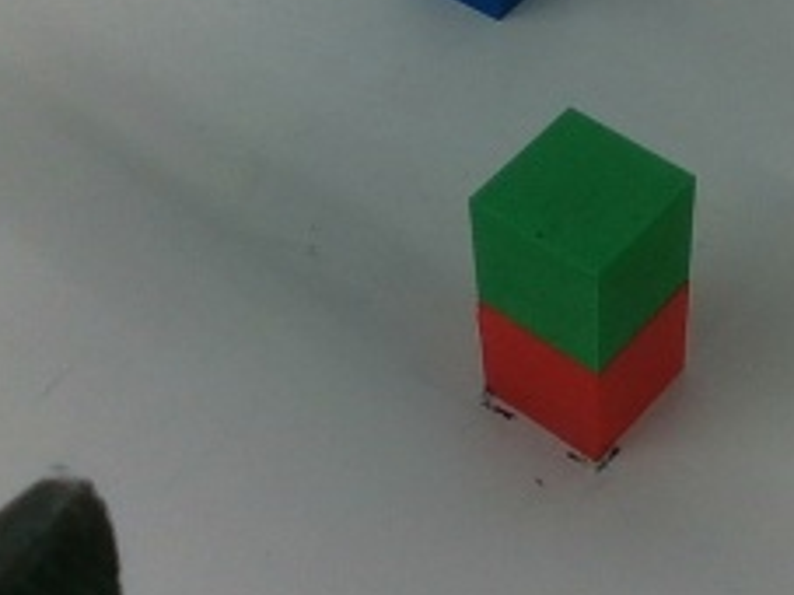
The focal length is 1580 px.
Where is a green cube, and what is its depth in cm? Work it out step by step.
Pixel: (582, 215)
Opposite edges: (522, 327), (638, 148)
Size in pixels = sqrt((638 - 522)^2 + (327 - 148)^2) = 213 px
True size: about 6.7 cm
Distance = focal length * true size / size in pixels = 1580 * 6.7 / 213 = 49.7 cm
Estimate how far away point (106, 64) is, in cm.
65.8
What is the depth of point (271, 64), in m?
0.656
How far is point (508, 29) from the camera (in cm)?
66.9
